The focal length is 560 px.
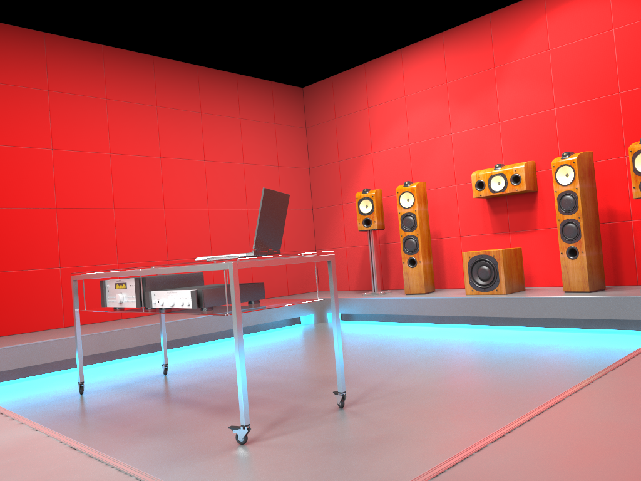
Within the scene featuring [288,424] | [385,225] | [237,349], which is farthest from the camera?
[385,225]

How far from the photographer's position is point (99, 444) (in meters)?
2.20

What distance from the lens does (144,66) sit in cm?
534

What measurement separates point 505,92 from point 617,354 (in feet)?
8.97

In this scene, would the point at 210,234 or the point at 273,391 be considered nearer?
the point at 273,391

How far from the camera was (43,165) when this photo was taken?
4611 mm

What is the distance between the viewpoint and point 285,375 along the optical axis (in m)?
3.22

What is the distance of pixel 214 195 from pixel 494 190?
9.15 ft

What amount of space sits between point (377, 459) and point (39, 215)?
383 cm

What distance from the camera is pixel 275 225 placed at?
2.51 metres

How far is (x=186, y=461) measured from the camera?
6.32 ft

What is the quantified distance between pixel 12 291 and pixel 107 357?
0.95 metres

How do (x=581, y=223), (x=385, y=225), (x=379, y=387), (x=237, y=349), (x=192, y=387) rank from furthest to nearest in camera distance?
(x=385, y=225), (x=581, y=223), (x=192, y=387), (x=379, y=387), (x=237, y=349)

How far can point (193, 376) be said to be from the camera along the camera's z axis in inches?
134

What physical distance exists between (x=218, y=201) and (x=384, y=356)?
9.65 feet

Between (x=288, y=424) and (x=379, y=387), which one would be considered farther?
(x=379, y=387)

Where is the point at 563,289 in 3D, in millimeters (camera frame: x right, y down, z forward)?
(1961, 392, 4489)

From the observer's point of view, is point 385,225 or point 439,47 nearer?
point 439,47

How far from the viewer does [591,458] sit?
105 cm

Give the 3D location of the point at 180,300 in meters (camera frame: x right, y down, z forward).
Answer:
(-0.60, 0.26, 2.38)

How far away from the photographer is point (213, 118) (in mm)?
5854

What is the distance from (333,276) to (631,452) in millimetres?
1486

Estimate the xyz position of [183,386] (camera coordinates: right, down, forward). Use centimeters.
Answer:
(-78, 83, 315)
